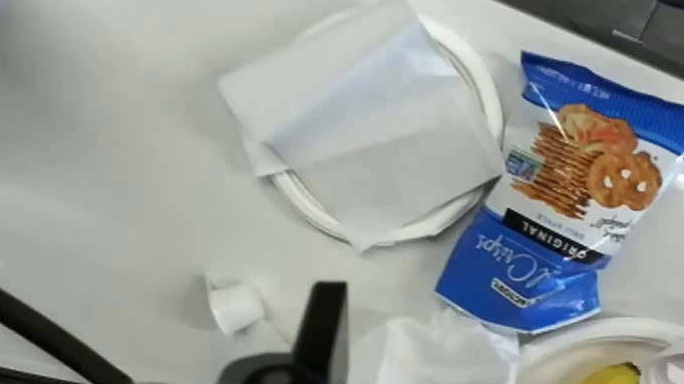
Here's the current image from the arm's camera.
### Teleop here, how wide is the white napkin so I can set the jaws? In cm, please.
13.3 cm

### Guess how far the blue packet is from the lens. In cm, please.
44.4 cm

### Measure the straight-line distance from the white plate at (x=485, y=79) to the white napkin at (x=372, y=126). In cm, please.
7.6 cm

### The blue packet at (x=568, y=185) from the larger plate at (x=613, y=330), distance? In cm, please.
12.3 cm

